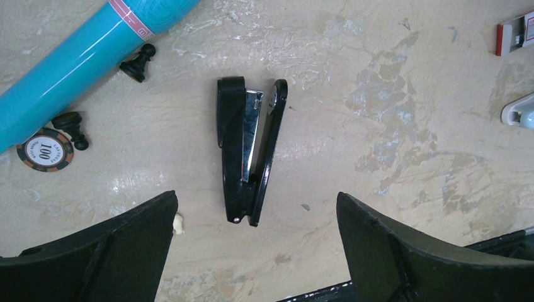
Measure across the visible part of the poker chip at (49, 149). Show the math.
True span: about 4.1 cm
Edge pixels: (27, 165), (67, 138)
Apparent span = sqrt((67 - 27)^2 + (165 - 138)^2) = 48 px
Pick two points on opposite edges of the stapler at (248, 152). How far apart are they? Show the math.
True span: about 12.9 cm
Edge pixels: (245, 216), (252, 90)
Apparent span = sqrt((252 - 245)^2 + (216 - 90)^2) = 126 px
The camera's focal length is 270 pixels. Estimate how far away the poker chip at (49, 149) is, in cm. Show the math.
Distance = focal length * true span / apparent span = 270 * 4.1 / 48 = 23.1 cm
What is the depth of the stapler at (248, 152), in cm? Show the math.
Distance = focal length * true span / apparent span = 270 * 12.9 / 126 = 27.6 cm
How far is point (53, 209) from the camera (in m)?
0.253
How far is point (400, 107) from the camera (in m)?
0.329
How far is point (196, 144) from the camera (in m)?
0.272
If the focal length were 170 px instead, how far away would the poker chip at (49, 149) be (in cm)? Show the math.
Distance = focal length * true span / apparent span = 170 * 4.1 / 48 = 14.5 cm
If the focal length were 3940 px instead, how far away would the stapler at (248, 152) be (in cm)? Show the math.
Distance = focal length * true span / apparent span = 3940 * 12.9 / 126 = 403.4 cm
